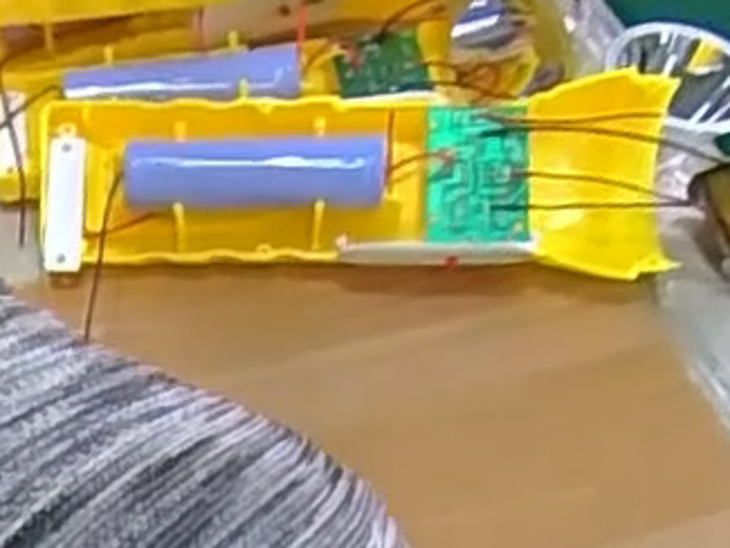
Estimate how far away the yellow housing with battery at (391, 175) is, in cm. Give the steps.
Edge pixels: (42, 175), (657, 175)
True span ≈ 15.9 cm
Span in the image = 657 - 42 = 615 px
Focal length ≈ 1290 px
Depth = focal length × true span / span in the image = 1290 × 15.9 / 615 = 33.4 cm
